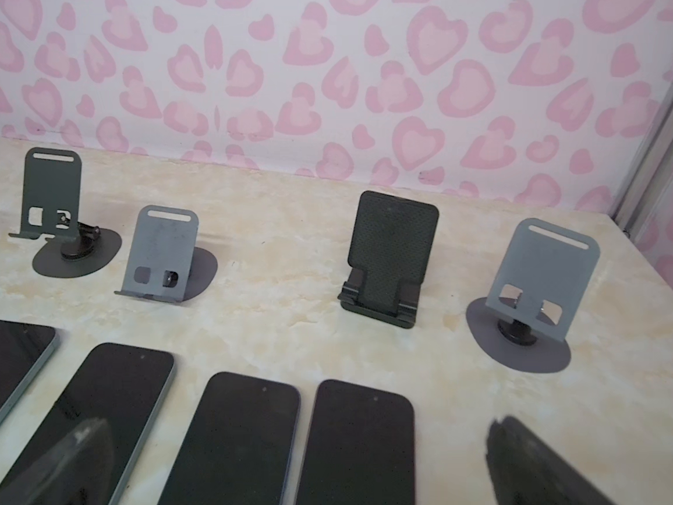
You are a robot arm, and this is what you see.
Is the tool tip left of the black folding phone stand at (393, 227)? Yes or no? Answer: Yes
Would a 13 cm advance of the TCP along its approach vector fall short of the black folding phone stand at (393, 227)? Yes or no? Answer: Yes
